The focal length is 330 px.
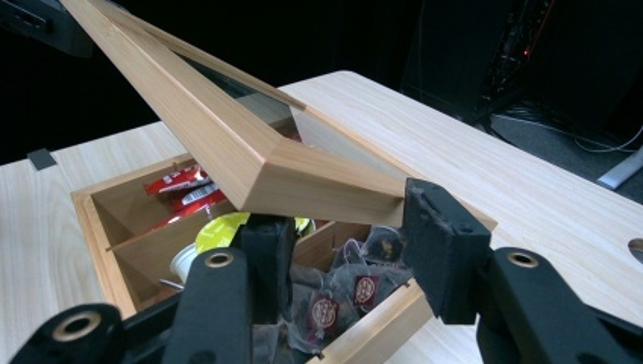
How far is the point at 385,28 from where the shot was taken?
150.6 cm

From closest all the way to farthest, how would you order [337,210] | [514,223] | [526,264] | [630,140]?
1. [526,264]
2. [337,210]
3. [514,223]
4. [630,140]

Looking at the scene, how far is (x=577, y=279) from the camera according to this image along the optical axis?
306mm

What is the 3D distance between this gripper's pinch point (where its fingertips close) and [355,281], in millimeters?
124

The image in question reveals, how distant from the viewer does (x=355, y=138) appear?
0.31m

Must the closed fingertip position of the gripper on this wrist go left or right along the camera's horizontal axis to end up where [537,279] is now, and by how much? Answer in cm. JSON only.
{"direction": "right", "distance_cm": 3.1}

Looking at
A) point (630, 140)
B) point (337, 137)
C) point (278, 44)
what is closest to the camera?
point (337, 137)

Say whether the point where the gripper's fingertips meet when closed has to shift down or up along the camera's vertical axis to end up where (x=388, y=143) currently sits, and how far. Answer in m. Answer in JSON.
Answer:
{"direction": "up", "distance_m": 0.061}

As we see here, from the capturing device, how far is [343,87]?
612 millimetres

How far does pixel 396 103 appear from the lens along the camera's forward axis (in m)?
0.57

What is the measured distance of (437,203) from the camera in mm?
80

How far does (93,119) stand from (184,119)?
113.1 cm

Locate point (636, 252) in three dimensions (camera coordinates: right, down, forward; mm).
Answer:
(324, 73, 337)

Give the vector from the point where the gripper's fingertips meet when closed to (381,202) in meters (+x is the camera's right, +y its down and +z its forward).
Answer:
(0.009, 0.000, -0.017)

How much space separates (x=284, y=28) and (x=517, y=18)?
1101 mm

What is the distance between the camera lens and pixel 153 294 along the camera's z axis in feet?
0.84

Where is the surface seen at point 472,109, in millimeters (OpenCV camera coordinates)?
(752, -356, 1632)

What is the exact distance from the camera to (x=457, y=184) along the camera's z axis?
1.334ft

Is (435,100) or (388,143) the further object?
(435,100)

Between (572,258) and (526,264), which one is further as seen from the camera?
(572,258)

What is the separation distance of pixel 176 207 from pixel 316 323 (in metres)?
0.15

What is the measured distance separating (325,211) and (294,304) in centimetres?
13.3

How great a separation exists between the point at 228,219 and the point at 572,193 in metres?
0.41

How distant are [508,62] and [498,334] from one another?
197.9cm

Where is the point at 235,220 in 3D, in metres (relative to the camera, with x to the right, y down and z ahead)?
(-0.061, 0.028, 0.235)

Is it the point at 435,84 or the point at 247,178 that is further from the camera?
the point at 435,84

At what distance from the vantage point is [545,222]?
0.36 metres
